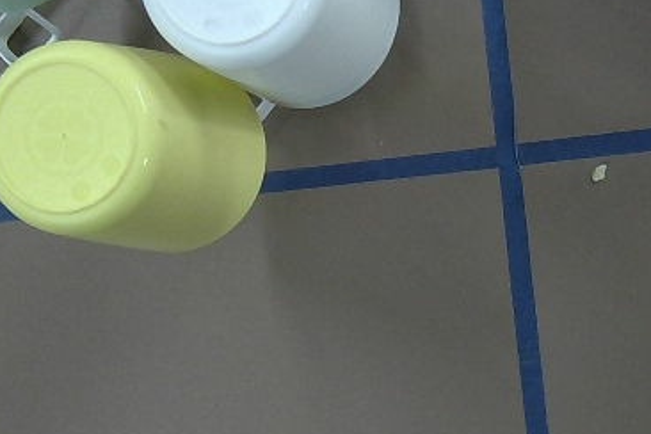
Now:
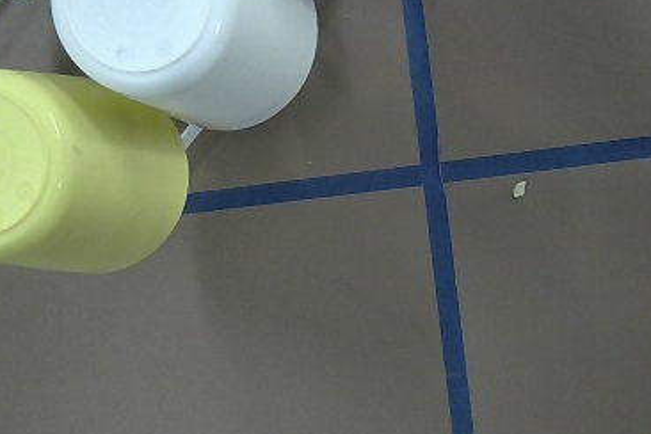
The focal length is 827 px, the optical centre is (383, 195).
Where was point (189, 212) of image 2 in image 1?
[262, 192]
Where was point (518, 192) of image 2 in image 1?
[598, 176]
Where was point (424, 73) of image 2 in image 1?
[501, 52]
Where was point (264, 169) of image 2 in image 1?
[335, 149]
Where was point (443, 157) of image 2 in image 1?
[520, 138]
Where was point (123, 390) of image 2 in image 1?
[191, 370]
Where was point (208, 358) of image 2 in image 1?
[277, 340]
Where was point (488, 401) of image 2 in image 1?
[563, 390]
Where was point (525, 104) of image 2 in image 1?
[607, 84]
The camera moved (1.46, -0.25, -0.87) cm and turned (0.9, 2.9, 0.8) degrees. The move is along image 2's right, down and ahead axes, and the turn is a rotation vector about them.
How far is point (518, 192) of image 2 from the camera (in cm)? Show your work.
Match in image 1: (598, 176)
Lens distortion: small
Corrected for the turn = (598, 176) rotated by (-0.9, -2.9, -0.8) degrees = (554, 186)
Shift in x = 554 - 518 = 36 px
Pixels from centre = 554 - 383 = 171 px
Depth = (focal length * move right - pixels from centre * move ahead) / shift = (827 * 1.46 - 171 * (-0.87)) / 36 = (1207.42 - (-148.77)) / 36 = 1356.19 / 36 = 37.7 cm
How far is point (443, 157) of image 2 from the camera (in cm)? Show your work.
Match in image 1: (520, 138)
Lens distortion: small
Corrected for the turn = (520, 138) rotated by (-0.9, -2.9, -0.8) degrees = (476, 150)
Shift in x = 476 - 443 = 33 px
Pixels from centre = 476 - 383 = 93 px
Depth = (focal length * move right - pixels from centre * move ahead) / shift = (827 * 1.46 - 93 * (-0.87)) / 33 = (1207.42 - (-80.91)) / 33 = 1288.33 / 33 = 39.0 cm
